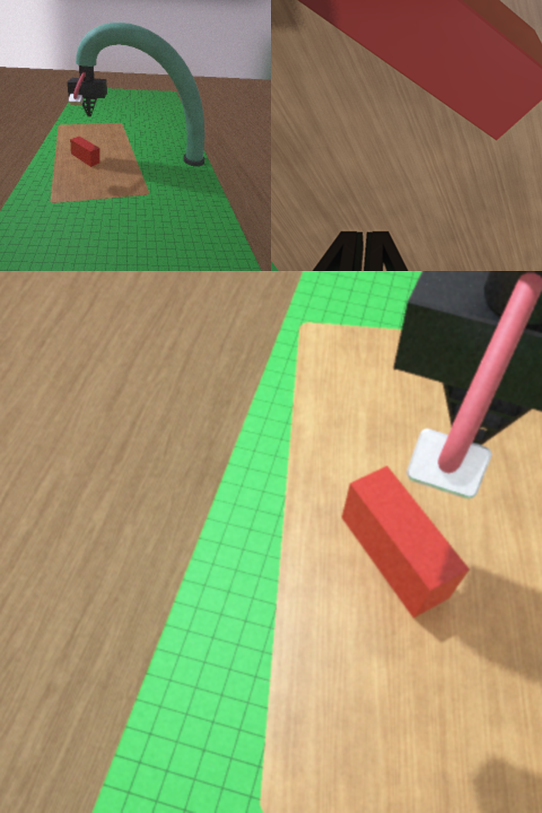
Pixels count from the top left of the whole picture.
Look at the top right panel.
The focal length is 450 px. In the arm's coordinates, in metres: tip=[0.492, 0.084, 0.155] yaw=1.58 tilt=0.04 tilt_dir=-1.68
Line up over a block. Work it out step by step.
Block: pixel (454, 53)
Going straight down, the gripper lands at: (396, 15)
Error right in the picture ≈ 0.032 m
Error up in the picture ≈ 0.008 m, after correcting for the viewing angle (in raw pixels, the point is below the landing spot)
Picture right, in the arm's axes = (cos(yaw), sin(yaw)) = (cos(1.58), sin(1.58)) = (-0.009, 1.000)
Picture up, in the arm's axes = (-sin(yaw), cos(yaw)) = (-1.000, -0.009)
Move = error right × picture right + error up × picture up = 0.032 × (-0.009, 1.000) + 0.008 × (-1.000, -0.009) = (-0.008, 0.032) m
New position = tip + move = (0.492, 0.084) + (-0.008, 0.032) = (0.484, 0.116) m
Distance to move = √((-0.008)² + 0.032²) = 0.033 m
Lined up already (within 0.02 m)? 0.033 ≥ 0.02, so no
